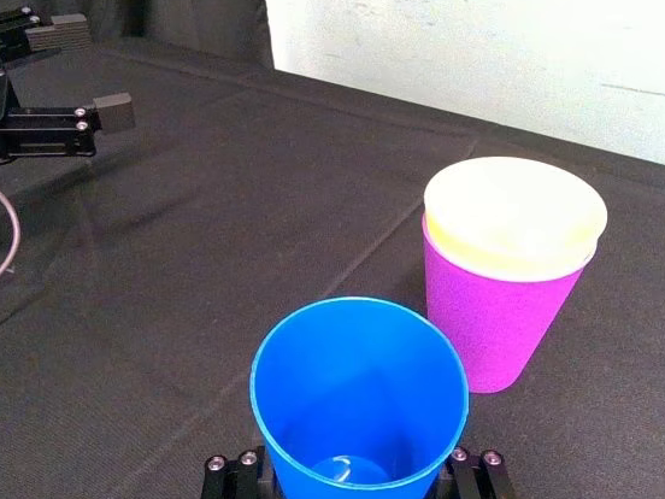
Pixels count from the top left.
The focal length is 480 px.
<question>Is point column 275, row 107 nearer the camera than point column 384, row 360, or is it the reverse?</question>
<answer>Point column 384, row 360.</answer>
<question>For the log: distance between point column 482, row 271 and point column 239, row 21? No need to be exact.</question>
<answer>About 28 inches.</answer>
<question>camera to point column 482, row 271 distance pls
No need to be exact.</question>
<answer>About 6 inches.</answer>
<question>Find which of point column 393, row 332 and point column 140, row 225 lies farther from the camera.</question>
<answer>Point column 140, row 225.</answer>
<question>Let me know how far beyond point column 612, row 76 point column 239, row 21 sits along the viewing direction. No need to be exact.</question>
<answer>About 6 inches.</answer>
